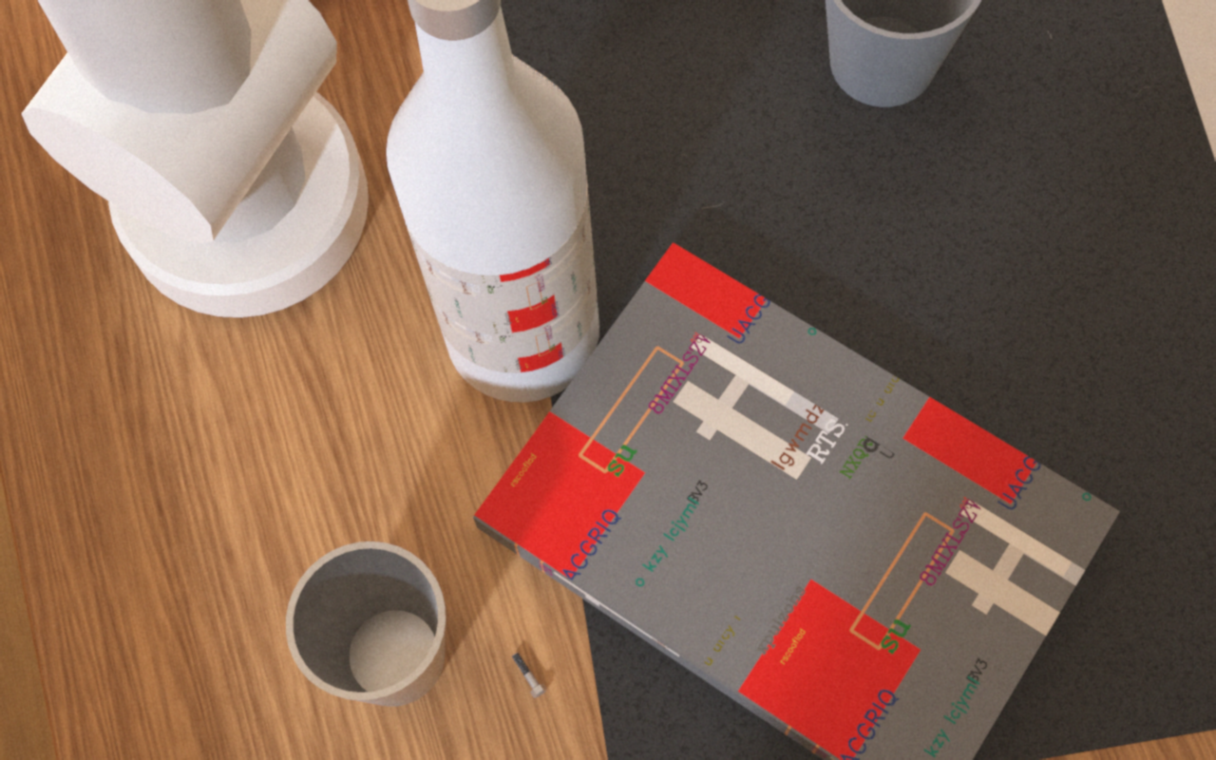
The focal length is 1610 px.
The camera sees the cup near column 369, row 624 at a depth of 29 inches.
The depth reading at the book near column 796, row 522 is 29 inches.
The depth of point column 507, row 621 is 29 inches.
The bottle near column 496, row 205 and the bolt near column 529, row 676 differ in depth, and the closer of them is the bottle.
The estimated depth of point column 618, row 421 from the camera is 30 inches.
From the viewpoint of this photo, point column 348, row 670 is 29 inches away.
